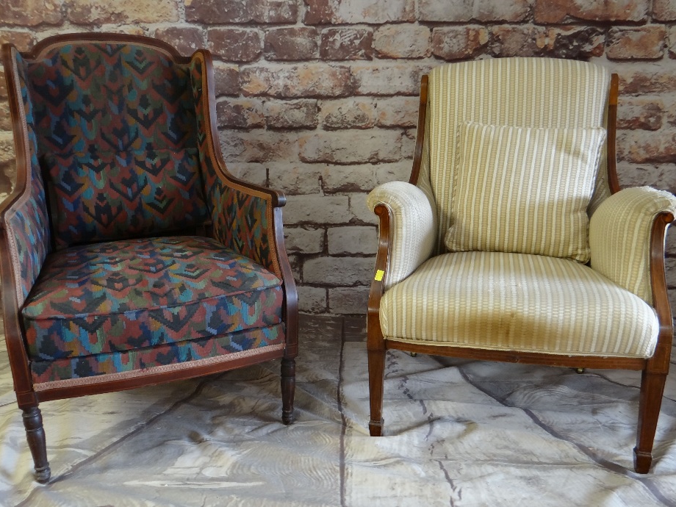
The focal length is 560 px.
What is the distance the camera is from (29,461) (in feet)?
4.27

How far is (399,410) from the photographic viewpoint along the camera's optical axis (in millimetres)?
1529

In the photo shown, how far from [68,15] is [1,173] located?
24.1 inches

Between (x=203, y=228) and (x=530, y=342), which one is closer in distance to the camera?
(x=530, y=342)

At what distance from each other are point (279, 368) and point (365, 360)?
283 millimetres

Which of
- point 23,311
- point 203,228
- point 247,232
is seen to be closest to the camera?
point 23,311

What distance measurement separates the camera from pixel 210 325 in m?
1.27

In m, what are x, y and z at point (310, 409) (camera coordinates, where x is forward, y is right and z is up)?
(1.54, -0.08, -0.43)

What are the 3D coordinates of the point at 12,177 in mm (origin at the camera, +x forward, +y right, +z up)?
(2022, -1177, 275)

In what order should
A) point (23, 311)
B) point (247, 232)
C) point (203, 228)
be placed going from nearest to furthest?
point (23, 311) → point (247, 232) → point (203, 228)

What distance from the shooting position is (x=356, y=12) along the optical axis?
191cm

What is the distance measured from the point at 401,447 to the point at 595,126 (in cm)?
109

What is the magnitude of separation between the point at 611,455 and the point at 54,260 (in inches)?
57.8

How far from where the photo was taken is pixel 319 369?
70.0 inches

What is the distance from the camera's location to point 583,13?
6.13 ft

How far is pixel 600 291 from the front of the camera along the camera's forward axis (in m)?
1.23

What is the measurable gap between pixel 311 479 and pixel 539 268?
0.75m

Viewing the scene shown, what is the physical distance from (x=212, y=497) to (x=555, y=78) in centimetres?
147

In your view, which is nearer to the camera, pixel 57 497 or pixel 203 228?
pixel 57 497

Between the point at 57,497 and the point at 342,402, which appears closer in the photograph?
the point at 57,497

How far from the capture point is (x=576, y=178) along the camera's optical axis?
1.55 meters

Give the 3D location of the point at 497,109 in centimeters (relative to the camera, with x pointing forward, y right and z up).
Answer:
(171, 49, 44)

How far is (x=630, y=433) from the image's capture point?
4.64ft
